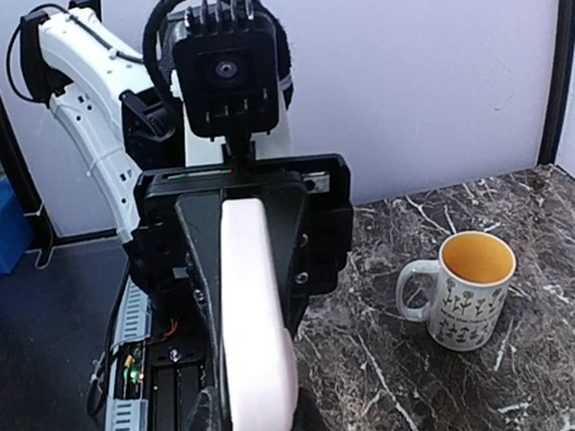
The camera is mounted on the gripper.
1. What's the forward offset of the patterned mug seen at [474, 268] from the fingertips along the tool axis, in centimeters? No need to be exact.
31 centimeters.
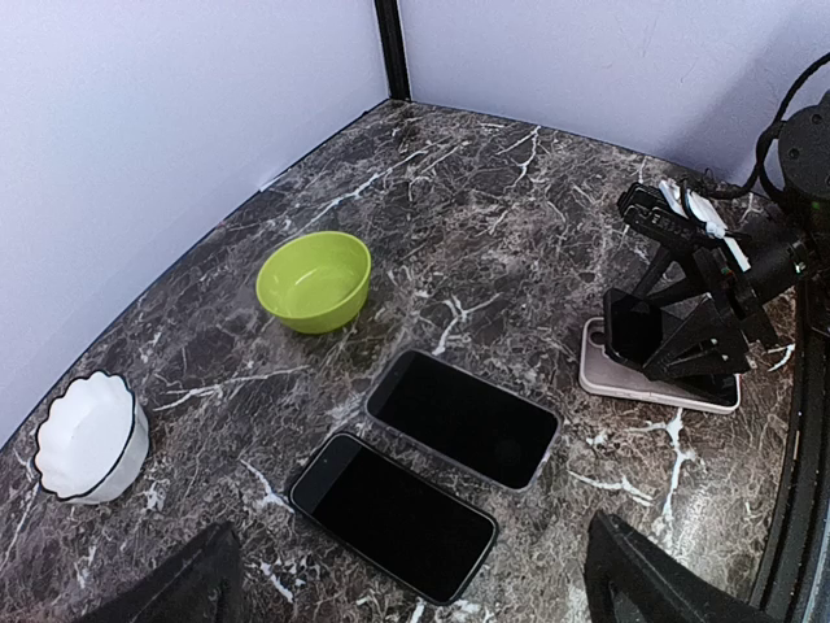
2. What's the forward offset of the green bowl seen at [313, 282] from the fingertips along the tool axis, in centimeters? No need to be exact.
37 centimeters.
